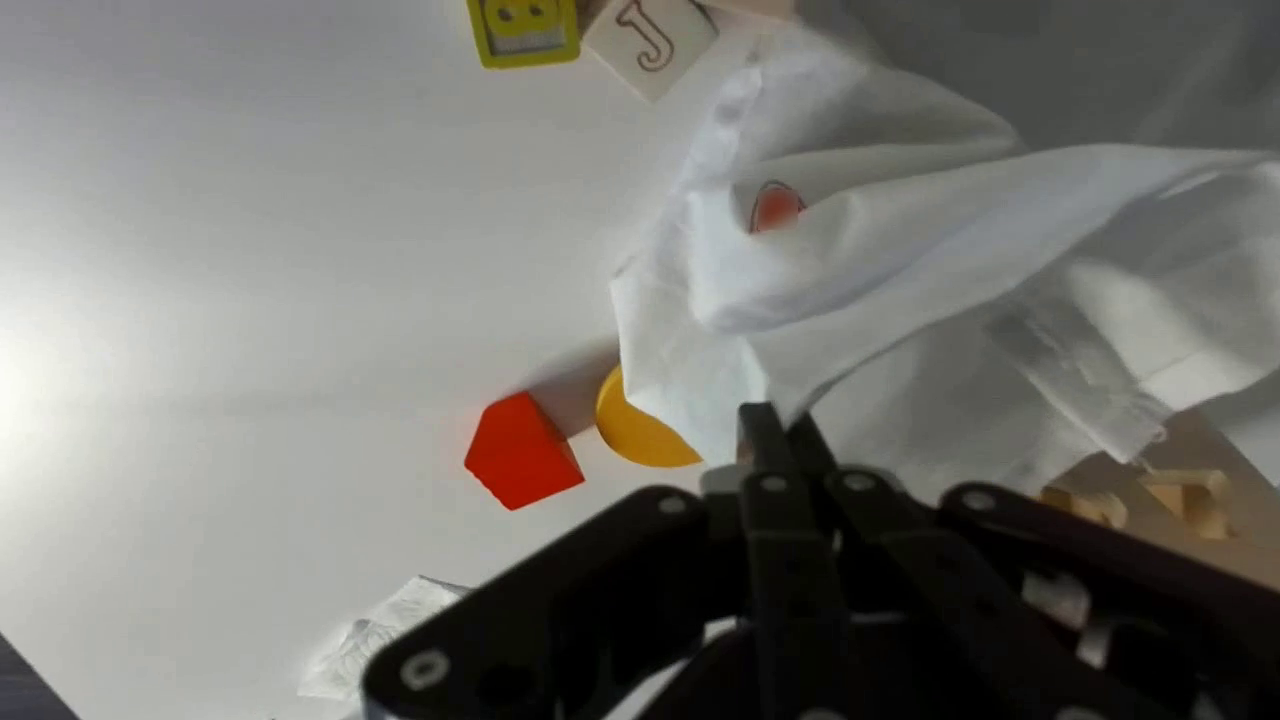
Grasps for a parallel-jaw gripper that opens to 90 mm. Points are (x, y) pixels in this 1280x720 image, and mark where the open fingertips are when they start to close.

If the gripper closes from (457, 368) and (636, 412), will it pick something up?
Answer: No

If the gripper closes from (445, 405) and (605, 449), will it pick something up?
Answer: Yes

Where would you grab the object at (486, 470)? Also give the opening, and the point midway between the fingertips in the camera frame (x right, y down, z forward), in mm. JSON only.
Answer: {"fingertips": [[450, 460], [610, 411]], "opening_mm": 83, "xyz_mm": [-56, 35, 354]}

